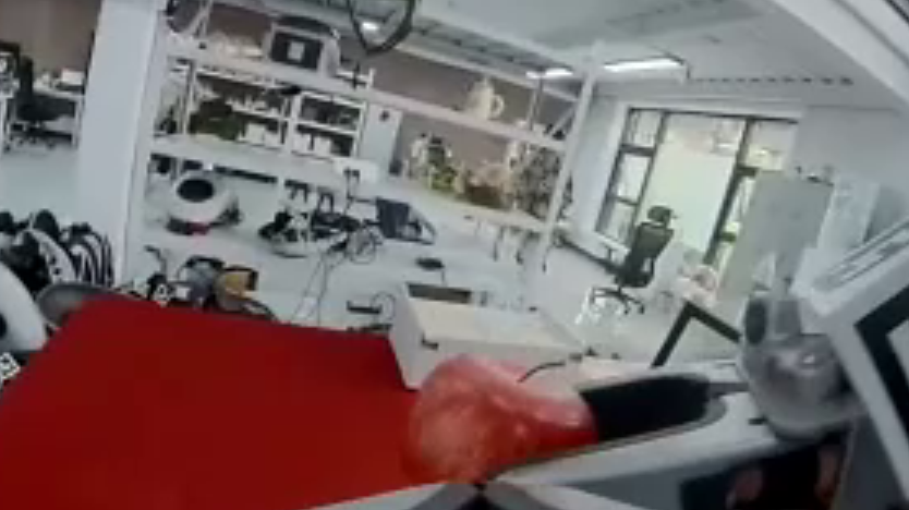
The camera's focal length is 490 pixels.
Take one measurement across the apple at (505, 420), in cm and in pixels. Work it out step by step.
Real size: about 7.5 cm
Endpoints: (410, 420), (593, 420)
Size in the image = 593 - 410 = 183 px
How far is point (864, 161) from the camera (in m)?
3.806
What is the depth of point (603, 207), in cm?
589.3
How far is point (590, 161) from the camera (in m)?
5.833
